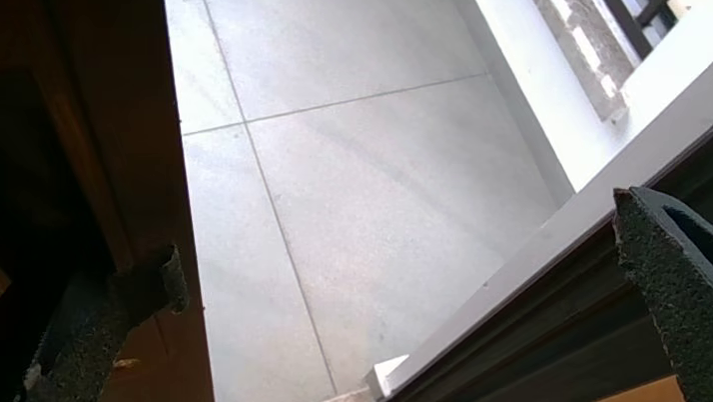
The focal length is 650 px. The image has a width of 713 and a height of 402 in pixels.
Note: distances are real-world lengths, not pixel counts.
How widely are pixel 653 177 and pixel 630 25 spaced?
3.255ft

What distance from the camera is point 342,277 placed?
4.264 feet

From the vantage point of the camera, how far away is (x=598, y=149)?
4.261ft

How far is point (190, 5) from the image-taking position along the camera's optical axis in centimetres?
151.2

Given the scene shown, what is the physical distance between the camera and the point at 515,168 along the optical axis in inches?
59.51

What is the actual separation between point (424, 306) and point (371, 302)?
0.365 ft

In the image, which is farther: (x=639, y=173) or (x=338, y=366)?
(x=338, y=366)

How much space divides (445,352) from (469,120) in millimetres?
876

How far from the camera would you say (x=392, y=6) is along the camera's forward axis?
64.95 inches

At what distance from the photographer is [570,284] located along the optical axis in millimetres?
506

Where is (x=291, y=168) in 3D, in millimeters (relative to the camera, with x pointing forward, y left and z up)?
(1385, 144, 67)

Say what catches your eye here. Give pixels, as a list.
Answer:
- glass balcony door [106,126]

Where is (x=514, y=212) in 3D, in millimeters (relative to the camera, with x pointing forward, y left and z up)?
(1457, -352, -29)

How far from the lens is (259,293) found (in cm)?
124.7

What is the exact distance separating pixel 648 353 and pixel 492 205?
1.00 metres

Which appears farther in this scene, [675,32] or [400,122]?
[400,122]

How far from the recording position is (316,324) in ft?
4.08

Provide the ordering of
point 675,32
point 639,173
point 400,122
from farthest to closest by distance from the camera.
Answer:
point 400,122 → point 675,32 → point 639,173
